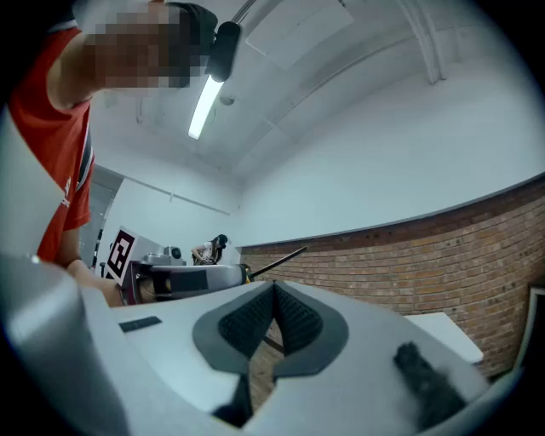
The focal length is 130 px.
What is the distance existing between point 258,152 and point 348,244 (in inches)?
94.36

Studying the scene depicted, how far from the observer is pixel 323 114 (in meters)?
1.641

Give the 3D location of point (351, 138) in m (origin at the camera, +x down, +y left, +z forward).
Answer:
(-0.934, -0.920, 1.243)

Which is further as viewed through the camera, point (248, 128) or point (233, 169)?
point (233, 169)

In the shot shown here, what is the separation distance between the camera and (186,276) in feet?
0.340

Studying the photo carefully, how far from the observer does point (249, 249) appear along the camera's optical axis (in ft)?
8.278

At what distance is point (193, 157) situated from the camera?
2.665 meters

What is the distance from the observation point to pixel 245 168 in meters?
3.012

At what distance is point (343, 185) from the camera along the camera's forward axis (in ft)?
3.935

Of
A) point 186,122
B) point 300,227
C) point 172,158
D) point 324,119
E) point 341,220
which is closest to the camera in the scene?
point 341,220

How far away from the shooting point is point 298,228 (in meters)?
1.511

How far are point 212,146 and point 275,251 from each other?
2.574m

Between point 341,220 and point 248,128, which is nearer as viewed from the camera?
point 341,220

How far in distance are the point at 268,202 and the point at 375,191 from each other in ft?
5.176

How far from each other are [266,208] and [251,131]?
1500 millimetres

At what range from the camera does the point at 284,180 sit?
2.007m

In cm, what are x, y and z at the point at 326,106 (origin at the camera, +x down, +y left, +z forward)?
(-168.7, -80.7, 150.4)
